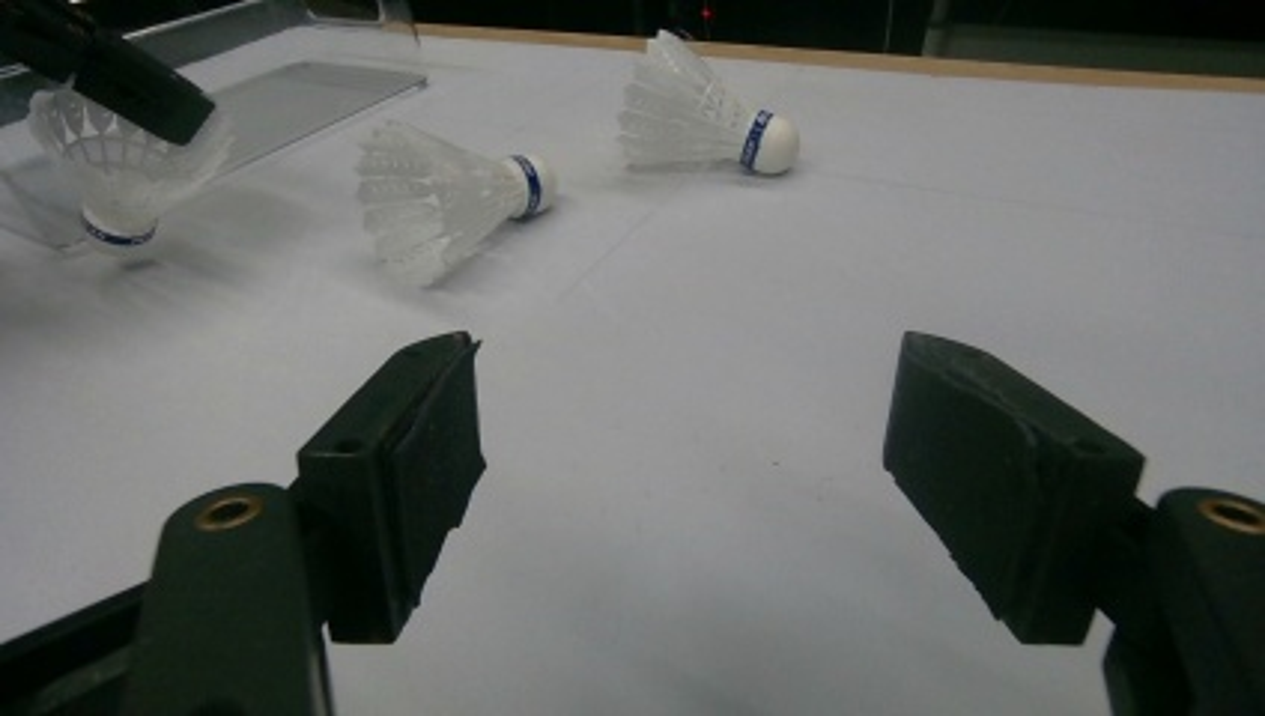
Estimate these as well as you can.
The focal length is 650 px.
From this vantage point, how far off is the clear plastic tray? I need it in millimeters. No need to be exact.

Roughly 393 millimeters from the viewpoint.

